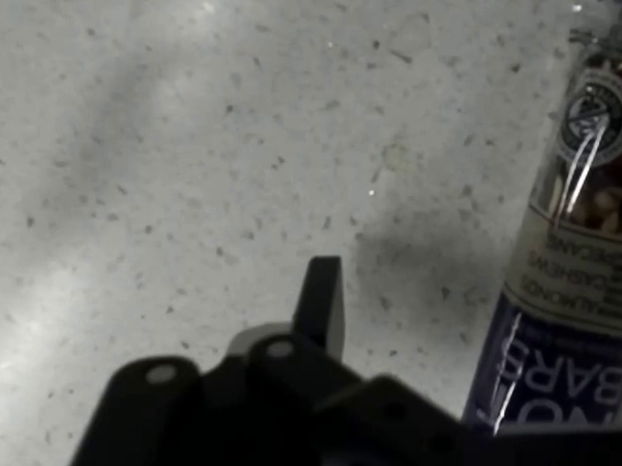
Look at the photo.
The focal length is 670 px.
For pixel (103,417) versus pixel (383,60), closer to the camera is pixel (103,417).
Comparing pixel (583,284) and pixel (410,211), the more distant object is pixel (410,211).
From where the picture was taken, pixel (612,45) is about 131 mm away.
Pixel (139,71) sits 170 mm from the camera.
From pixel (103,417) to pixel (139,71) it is 96 mm.
